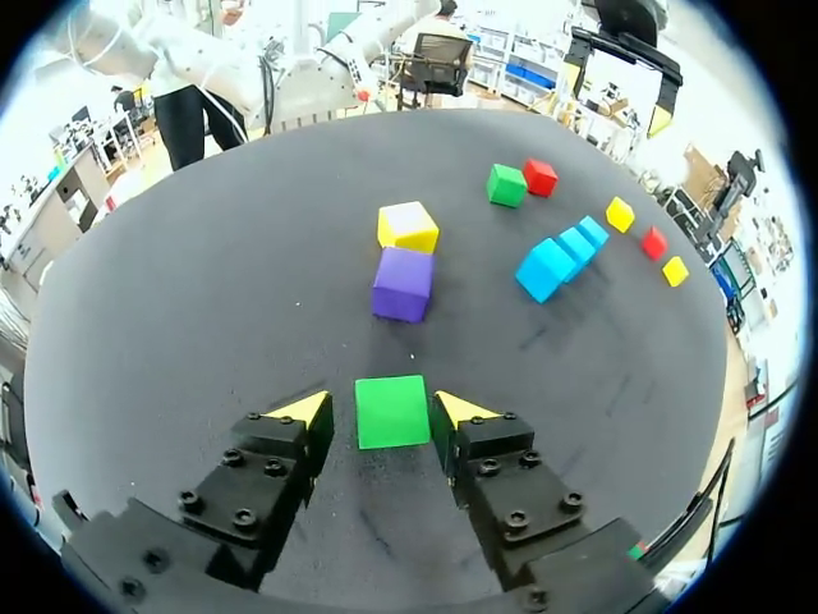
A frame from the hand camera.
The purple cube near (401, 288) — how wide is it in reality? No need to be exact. About 28 mm
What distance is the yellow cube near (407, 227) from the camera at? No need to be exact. About 162 mm
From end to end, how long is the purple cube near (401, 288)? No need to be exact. About 41 mm
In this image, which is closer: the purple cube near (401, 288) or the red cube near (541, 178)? The purple cube
